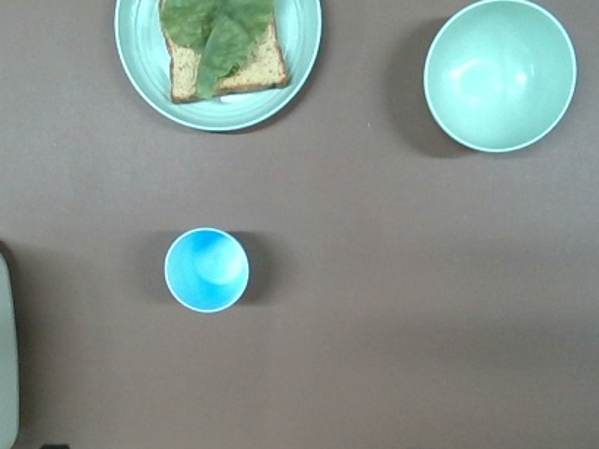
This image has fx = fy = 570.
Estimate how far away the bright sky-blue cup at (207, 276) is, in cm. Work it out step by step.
Real span ~ 8.7 cm
Endpoints: (207, 228), (207, 312)
Span in the image = 312 - 228 = 84 px
Distance = focal length * real span / span in the image = 570 * 8.7 / 84 = 59.0 cm
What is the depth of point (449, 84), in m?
0.54
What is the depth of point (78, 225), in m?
0.59
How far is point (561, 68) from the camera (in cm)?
51.3
